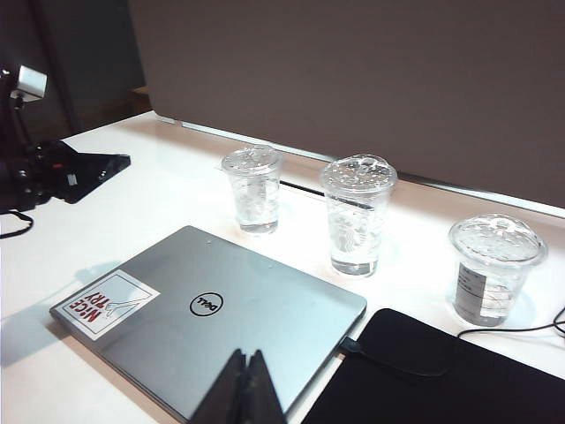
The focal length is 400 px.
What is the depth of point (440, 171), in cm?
74.2
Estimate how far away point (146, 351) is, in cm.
43.5
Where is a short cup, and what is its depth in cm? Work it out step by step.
Location: (494, 269)
Edges: (455, 310), (513, 218)
Size in pixels = sqrt((513 - 455)^2 + (310 - 218)^2) = 109 px
Physical size ≈ 12.3 cm
Distance from the camera = focal length * physical size / size in pixels = 400 * 12.3 / 109 = 45.1 cm
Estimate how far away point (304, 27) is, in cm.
76.0
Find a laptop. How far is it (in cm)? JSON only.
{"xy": [221, 310], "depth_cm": 48.0}
